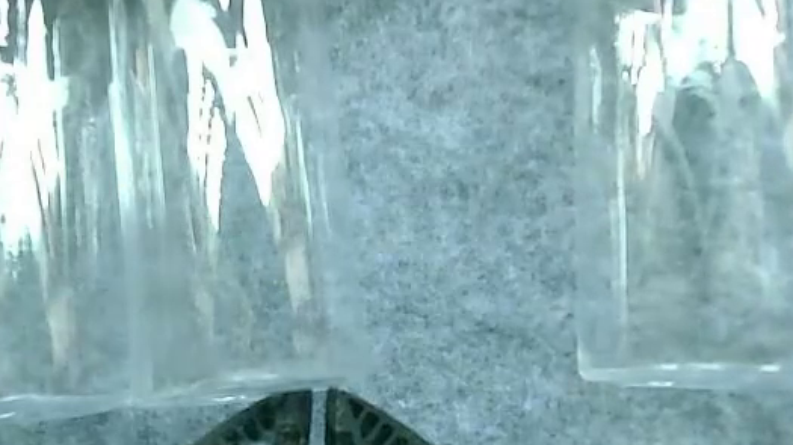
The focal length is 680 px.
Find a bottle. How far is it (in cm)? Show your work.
Position in the image: (278, 270)
Edges: (118, 163), (337, 143)
Apparent size = sqrt((337 - 118)^2 + (163 - 143)^2) = 220 px
True size: about 4.7 cm
Depth = focal length * true size / apparent size = 680 * 4.7 / 220 = 14.5 cm
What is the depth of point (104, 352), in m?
0.143
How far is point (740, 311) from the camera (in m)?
0.134
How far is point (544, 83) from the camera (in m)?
0.145
